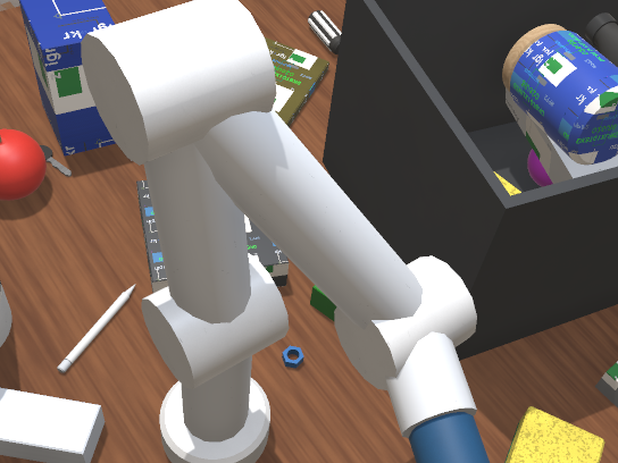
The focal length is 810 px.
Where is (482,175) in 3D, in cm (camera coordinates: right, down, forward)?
(11.9, -3.9, 55.4)

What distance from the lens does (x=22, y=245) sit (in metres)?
0.751

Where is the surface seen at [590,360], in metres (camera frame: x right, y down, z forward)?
(0.258, 0.118, 0.725)

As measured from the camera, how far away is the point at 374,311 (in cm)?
48.3

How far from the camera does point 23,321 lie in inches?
27.69

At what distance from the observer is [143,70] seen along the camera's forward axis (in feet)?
1.191

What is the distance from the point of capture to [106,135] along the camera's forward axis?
0.824 metres

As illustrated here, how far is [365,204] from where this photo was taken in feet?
2.521

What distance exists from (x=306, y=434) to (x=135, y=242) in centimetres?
24.3

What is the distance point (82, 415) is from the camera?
24.50 inches

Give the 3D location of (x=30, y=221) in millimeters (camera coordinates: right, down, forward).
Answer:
(-252, -9, 769)

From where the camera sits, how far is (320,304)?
0.725 metres

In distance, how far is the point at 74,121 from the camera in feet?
2.603
